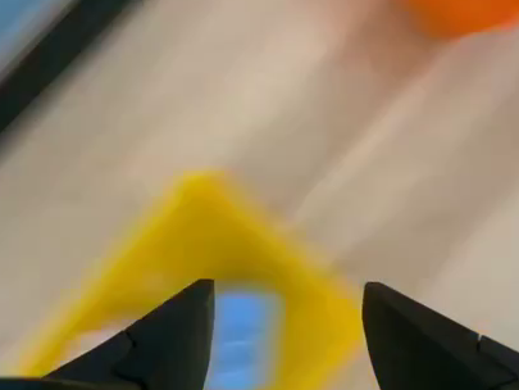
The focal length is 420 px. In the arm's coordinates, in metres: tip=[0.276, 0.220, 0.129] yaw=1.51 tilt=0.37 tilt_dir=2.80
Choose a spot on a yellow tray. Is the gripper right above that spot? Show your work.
Yellow tray: at (206, 239)
Spot straight below the gripper: (242, 259)
Offset right in the image ≈ -0.021 m
Offset up in the image ≈ 0.012 m
Image right, in the arm's axes = (cos(yaw), sin(yaw)) = (cos(1.51), sin(1.51)) = (0.061, 0.998)
Image up, in the arm's axes = (-sin(yaw), cos(yaw)) = (-0.998, 0.061)
Move = offset right * image right + offset up * image up = -0.021 * (0.061, 0.998) + 0.012 * (-0.998, 0.061) = (-0.013, -0.020) m
Goal = tip + move = (0.276, 0.220) + (-0.013, -0.020) = (0.263, 0.200) m
Distance to move = sqrt((-0.013)^2 + (-0.020)^2) = 0.024 m
Lined up (within 0.02 m)? 0.024 >= 0.02, so no
